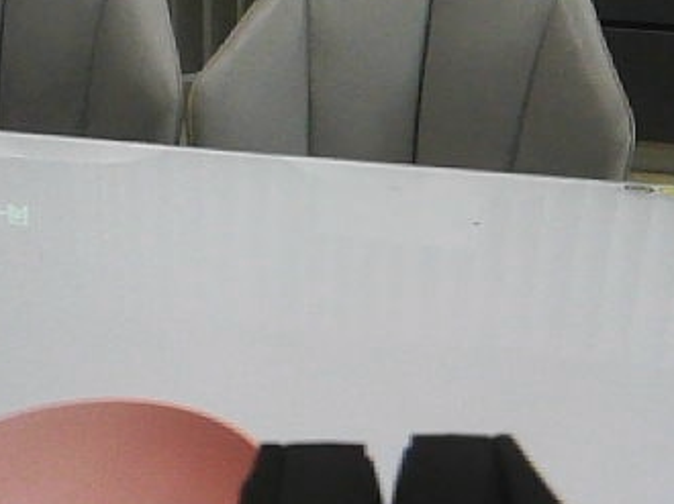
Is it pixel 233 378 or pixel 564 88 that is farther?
pixel 564 88

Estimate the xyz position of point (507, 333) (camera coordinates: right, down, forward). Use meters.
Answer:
(0.101, 0.048, 0.593)

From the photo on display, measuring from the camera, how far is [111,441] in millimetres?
398

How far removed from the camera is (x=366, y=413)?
19.95 inches

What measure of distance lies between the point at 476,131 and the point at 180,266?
0.56 metres

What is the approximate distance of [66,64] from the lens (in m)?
1.18

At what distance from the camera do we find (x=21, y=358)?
0.55 meters

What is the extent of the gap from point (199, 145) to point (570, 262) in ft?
1.72

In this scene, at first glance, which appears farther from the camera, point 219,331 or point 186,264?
point 186,264

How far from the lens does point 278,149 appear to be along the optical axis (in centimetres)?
114.1

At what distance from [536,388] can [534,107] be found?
0.61 meters

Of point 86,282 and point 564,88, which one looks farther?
point 564,88

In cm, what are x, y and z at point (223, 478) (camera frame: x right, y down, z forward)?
(-4.3, 8.7, 38.7)

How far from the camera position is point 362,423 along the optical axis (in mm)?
498

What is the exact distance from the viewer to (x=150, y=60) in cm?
110.0

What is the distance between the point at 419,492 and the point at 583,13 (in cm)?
105.4

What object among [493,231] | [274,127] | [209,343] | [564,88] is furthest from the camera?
[274,127]

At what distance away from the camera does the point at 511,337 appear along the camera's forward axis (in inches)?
23.16

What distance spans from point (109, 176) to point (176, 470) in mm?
470

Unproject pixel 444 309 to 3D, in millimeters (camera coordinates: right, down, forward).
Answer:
(67, 35, 622)

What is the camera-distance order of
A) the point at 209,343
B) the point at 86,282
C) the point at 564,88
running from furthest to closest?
the point at 564,88 > the point at 86,282 > the point at 209,343

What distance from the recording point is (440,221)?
75.8cm

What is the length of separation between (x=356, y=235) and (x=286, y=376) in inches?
8.15
